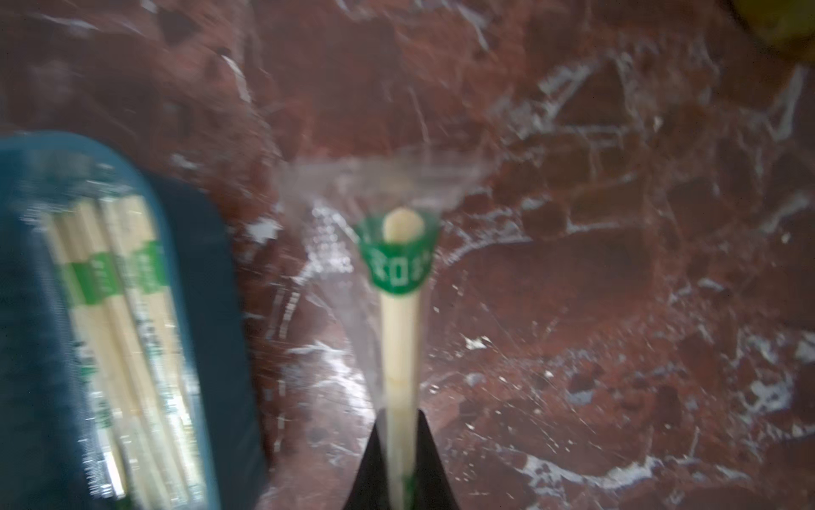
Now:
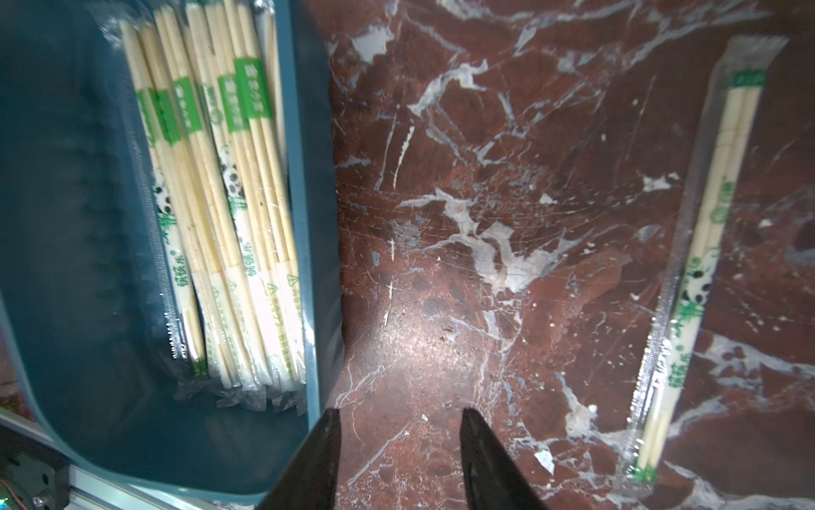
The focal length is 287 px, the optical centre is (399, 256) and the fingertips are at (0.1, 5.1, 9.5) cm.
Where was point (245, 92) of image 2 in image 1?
[159, 263]
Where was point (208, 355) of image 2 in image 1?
[131, 492]
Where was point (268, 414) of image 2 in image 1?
out of view
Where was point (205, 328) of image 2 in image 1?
[127, 466]
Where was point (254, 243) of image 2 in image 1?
[171, 385]
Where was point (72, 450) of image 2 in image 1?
out of view
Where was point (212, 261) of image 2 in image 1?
[130, 405]
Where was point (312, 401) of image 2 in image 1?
out of view
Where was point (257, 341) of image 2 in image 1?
[178, 475]
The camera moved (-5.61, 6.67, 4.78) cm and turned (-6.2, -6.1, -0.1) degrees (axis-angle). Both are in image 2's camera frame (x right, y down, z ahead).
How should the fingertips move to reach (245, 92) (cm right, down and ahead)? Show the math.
In image 1: (159, 263)
Lens distortion: small, but non-square pixels can throw off triangulation
Estimated depth: about 15.0 cm
Right of the camera: about -8.1 cm
Down from the camera: about -8.0 cm
Offset = (right, down, depth) - fingertips = (-8.1, -8.0, 15.0) - (0.1, 5.1, 9.5) = (-8.2, -13.1, 5.5) cm
Is that point where the fingertips would close? no
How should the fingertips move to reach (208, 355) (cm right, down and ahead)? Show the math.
In image 1: (131, 492)
Lens distortion: small, but non-square pixels can throw off triangulation
Estimated depth: about 19.8 cm
Right of the camera: about -13.3 cm
Down from the camera: about 6.4 cm
Offset = (right, down, depth) - fingertips = (-13.3, 6.4, 19.8) - (0.1, 5.1, 9.5) = (-13.4, 1.3, 10.3) cm
Is that point where the fingertips would close? no
